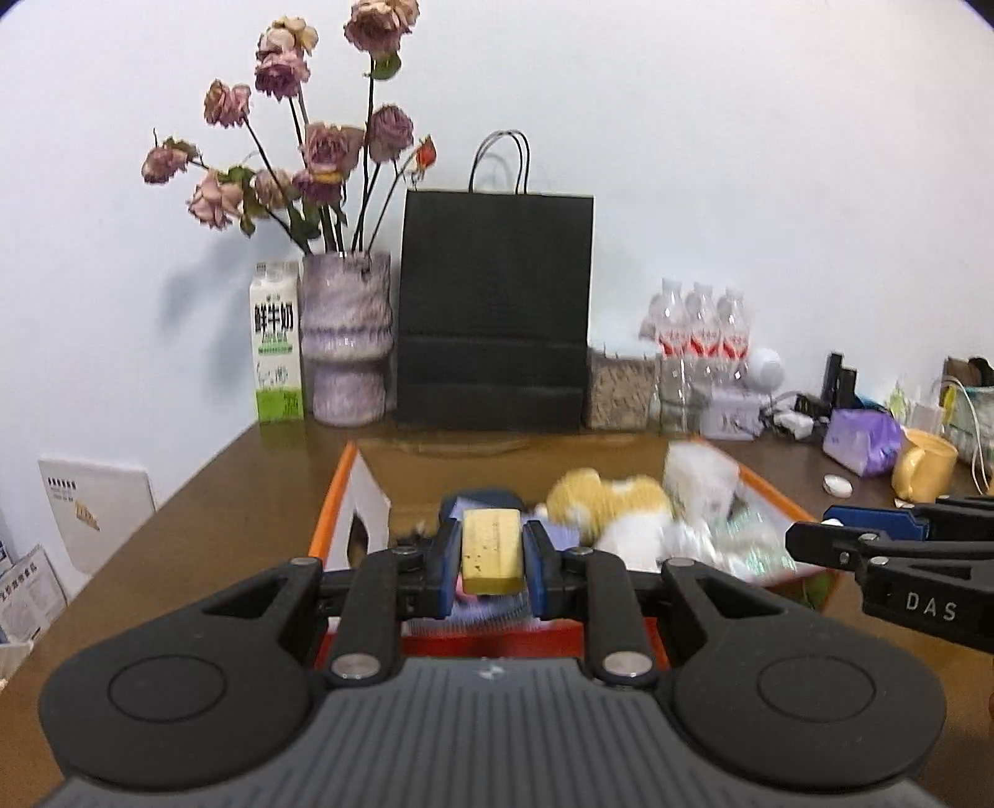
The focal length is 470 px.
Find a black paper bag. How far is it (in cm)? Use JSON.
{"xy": [494, 311], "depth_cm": 61.4}
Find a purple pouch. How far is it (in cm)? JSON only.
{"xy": [860, 439], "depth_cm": 51.6}
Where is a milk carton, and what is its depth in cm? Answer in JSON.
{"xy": [276, 348], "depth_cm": 62.5}
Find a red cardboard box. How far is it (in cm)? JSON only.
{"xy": [335, 516], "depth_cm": 28.1}
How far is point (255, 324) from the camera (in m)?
0.60
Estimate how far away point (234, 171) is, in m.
0.48
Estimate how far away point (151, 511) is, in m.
0.80
